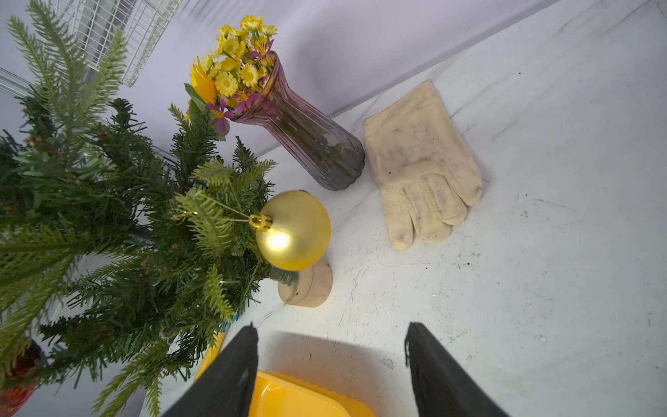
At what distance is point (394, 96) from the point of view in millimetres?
438

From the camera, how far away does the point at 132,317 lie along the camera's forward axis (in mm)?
195

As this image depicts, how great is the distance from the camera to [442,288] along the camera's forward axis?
278 mm

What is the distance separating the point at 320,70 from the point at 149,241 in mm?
416

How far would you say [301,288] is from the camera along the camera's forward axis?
0.348m

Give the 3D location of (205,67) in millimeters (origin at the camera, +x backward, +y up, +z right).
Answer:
(-263, 144, -140)

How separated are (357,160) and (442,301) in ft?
0.774

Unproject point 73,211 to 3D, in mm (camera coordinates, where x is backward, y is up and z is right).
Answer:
(-157, -4, -172)

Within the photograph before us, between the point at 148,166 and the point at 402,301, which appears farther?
the point at 402,301

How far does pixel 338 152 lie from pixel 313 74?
0.209 metres

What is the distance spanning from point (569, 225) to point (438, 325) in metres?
0.161

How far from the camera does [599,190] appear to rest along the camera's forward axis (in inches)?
8.88

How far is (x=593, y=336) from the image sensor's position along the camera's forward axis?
197 mm

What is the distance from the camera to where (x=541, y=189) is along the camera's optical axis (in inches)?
9.96

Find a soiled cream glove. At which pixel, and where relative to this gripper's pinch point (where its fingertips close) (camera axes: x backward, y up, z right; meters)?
(422, 162), offset (-0.247, 0.108, 0.136)

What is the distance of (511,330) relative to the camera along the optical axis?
22.8 cm

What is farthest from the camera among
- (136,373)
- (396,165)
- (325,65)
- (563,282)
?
(325,65)

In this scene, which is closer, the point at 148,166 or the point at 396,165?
the point at 148,166
